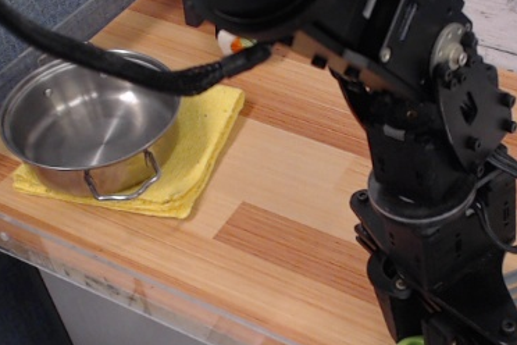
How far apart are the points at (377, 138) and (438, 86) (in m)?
0.042
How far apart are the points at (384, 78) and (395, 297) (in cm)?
15.7
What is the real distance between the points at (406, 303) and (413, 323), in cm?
1.7
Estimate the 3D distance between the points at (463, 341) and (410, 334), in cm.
5.9
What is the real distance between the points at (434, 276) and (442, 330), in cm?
2.6
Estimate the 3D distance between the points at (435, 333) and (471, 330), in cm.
1.4
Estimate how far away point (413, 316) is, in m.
0.384
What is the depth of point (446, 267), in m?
0.324
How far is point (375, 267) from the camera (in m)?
0.361
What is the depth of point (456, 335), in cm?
33.0
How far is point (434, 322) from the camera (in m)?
0.340
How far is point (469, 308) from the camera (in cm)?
32.1
